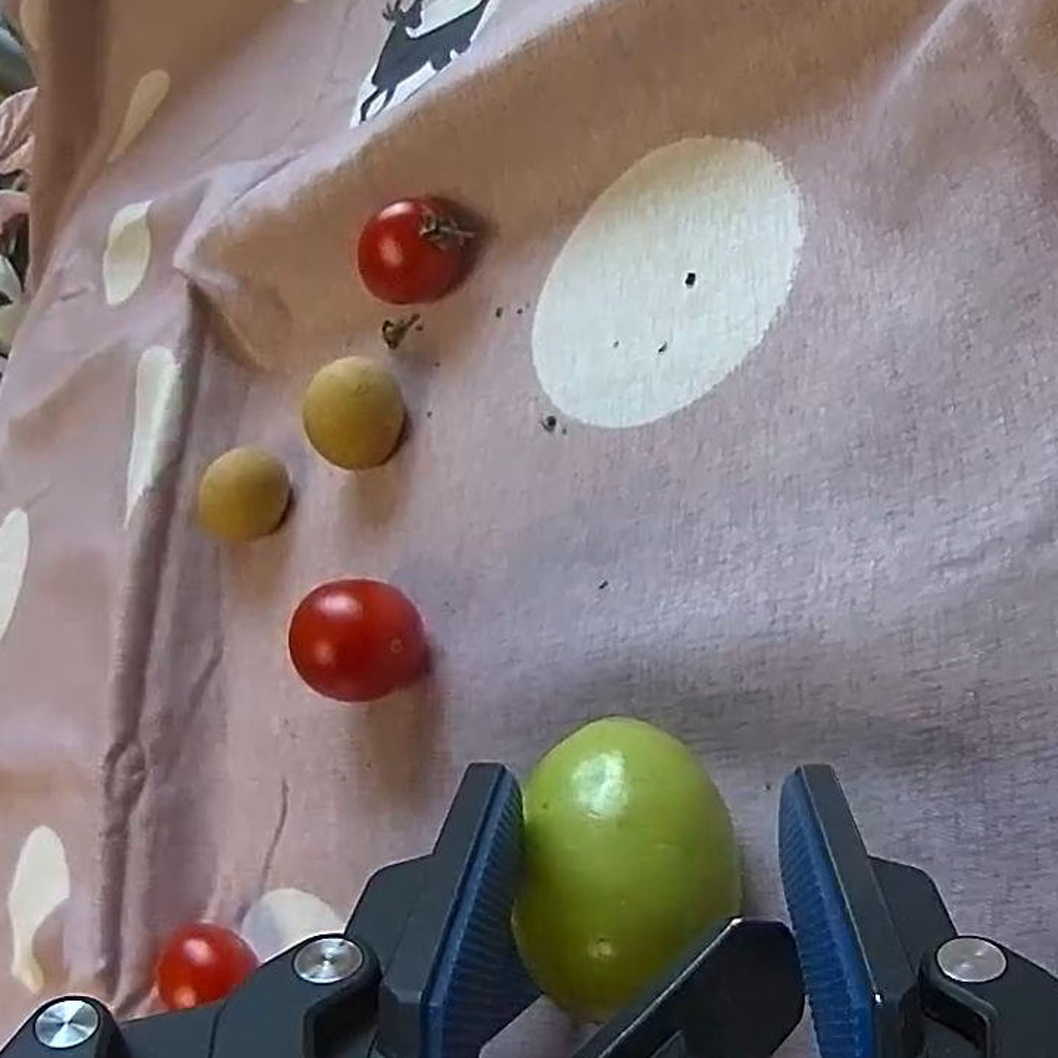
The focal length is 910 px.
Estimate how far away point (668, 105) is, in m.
0.190
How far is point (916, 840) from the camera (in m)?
0.122
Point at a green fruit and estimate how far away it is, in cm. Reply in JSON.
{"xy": [629, 839], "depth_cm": 11.0}
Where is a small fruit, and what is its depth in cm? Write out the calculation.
Position in the image: (350, 402)
Opposite edges: (353, 356), (353, 470)
Size in the image = 470 - 356 = 114 px
Physical size: about 2.8 cm
Depth = focal length * physical size / size in the image = 910 * 2.8 / 114 = 22.4 cm
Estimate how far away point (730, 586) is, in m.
0.153
